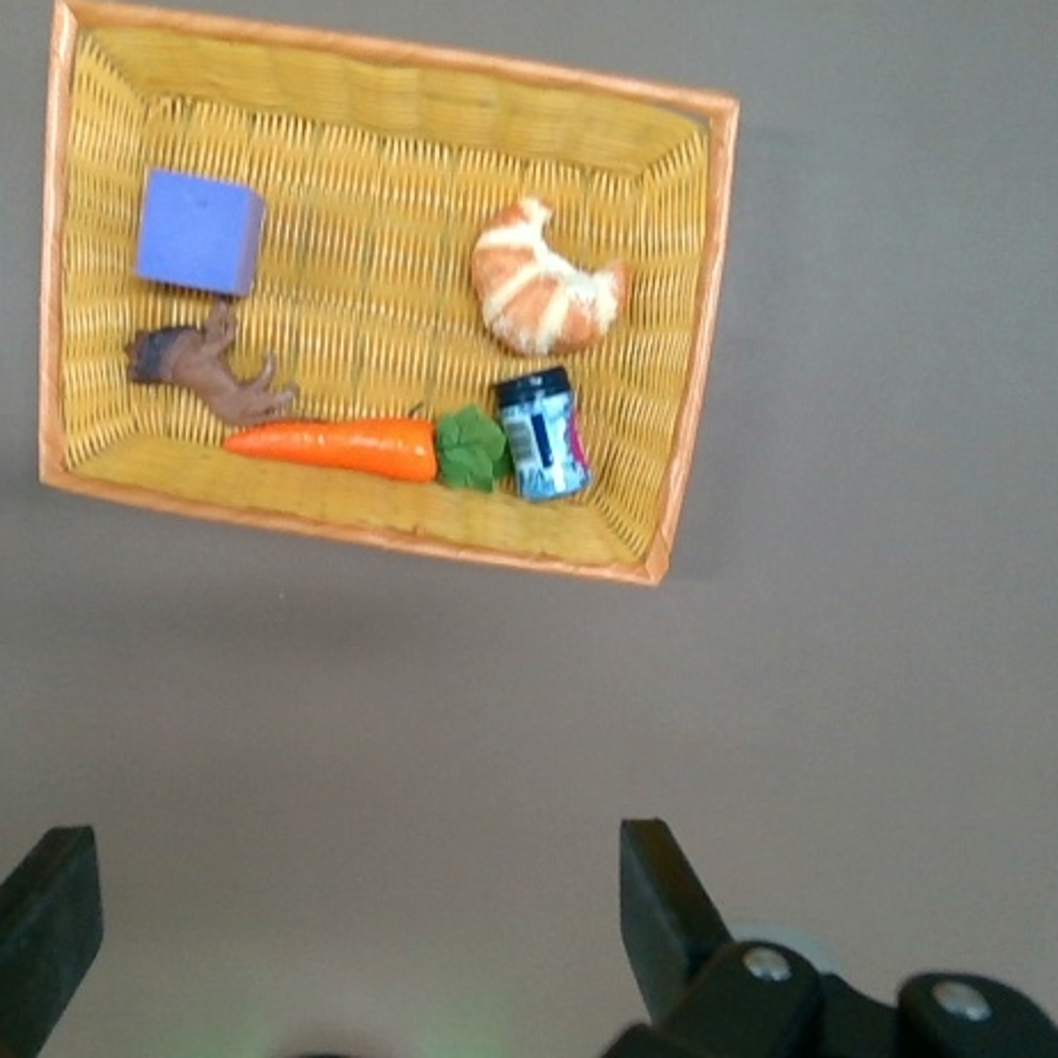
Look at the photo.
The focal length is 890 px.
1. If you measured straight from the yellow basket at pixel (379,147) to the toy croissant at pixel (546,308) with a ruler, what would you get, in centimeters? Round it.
Around 15 centimeters.
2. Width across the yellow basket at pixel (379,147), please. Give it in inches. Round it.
Around 15 inches.
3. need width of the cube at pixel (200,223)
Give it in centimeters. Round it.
Around 7 centimeters.
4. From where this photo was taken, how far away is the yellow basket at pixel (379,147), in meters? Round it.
Around 0.56 meters.
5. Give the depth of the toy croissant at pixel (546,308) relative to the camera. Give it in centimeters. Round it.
Around 54 centimeters.
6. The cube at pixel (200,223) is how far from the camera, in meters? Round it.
Around 0.52 meters.
